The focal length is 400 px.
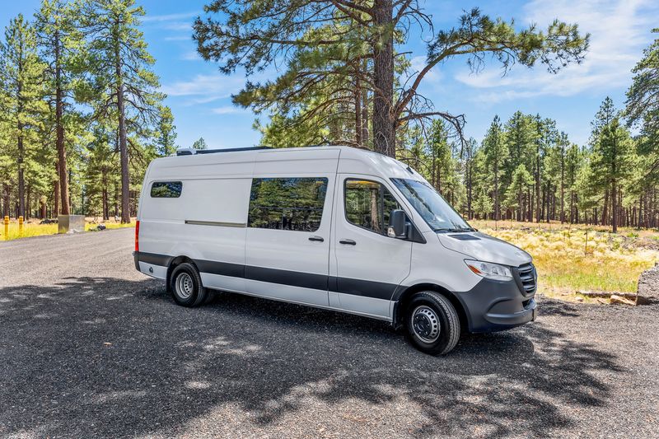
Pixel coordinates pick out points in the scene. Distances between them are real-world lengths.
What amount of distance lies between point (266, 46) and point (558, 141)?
6105 cm

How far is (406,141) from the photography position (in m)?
12.5

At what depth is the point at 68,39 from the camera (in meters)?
23.7

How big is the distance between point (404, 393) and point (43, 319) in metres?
5.45

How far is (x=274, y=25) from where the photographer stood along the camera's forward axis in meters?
9.28

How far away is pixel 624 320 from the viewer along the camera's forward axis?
21.7ft

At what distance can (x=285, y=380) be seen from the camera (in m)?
4.11

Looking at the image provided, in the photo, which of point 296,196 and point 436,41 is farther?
point 436,41

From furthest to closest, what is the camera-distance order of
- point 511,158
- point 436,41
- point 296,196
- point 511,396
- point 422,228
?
point 511,158 → point 436,41 → point 296,196 → point 422,228 → point 511,396

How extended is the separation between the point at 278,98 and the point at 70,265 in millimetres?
7007

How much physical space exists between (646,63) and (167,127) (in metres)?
31.7

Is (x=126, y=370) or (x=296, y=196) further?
(x=296, y=196)

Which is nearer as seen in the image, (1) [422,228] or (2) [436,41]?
(1) [422,228]

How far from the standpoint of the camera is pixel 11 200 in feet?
204

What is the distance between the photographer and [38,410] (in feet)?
11.2

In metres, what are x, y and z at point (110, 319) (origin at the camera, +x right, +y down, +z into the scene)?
(-3.34, 1.53, 6.05)

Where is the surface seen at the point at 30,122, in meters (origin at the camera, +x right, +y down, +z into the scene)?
(-23.08, -7.51, 30.67)

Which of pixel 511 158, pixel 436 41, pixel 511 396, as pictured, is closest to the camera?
pixel 511 396

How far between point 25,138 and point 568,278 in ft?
142

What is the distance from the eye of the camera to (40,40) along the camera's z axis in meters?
24.0

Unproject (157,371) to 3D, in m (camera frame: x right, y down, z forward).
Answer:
(-1.84, 1.62, 4.25)

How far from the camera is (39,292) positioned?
7559mm

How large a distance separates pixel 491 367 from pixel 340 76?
6.81 metres
